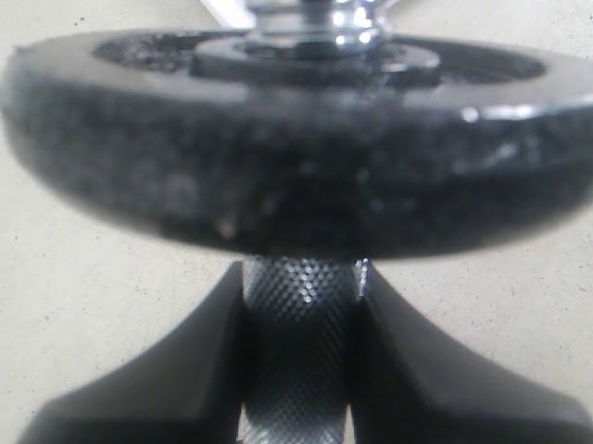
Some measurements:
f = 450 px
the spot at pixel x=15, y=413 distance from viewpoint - 233 millimetres
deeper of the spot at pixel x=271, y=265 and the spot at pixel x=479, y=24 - The spot at pixel x=479, y=24
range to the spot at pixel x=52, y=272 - 257 millimetres
